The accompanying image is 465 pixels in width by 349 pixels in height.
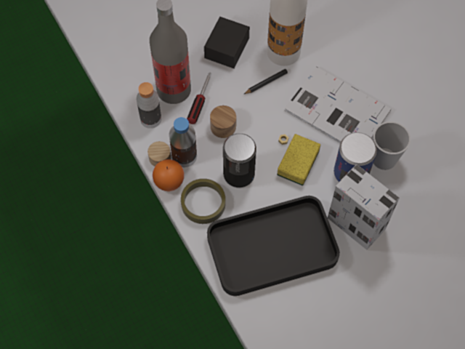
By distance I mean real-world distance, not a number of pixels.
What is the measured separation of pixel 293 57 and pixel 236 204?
36.5cm

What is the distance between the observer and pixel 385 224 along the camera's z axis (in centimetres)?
165.0

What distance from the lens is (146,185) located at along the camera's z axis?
8.527ft

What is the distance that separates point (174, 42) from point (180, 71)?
0.092 meters

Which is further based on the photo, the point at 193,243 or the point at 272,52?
the point at 272,52

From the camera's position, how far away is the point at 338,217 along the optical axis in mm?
1672

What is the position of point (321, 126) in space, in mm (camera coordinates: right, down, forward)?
(189, -103, 1794)

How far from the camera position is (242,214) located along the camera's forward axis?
5.534 ft

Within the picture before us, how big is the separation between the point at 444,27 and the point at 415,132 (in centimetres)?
28.7

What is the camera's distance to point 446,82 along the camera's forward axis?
1.855 meters

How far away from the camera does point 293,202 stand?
1703 mm

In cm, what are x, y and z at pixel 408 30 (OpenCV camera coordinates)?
(40.0, -32.7, 191.5)

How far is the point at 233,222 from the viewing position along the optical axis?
1704 millimetres

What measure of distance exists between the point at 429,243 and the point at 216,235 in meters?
0.427

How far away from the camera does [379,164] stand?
1743mm

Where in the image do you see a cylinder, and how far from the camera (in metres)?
(223, 121), 1.761 metres

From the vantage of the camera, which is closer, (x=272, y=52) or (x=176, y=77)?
(x=176, y=77)

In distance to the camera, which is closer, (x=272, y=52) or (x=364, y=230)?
(x=364, y=230)

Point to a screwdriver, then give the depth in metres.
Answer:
(198, 103), 1.803 metres
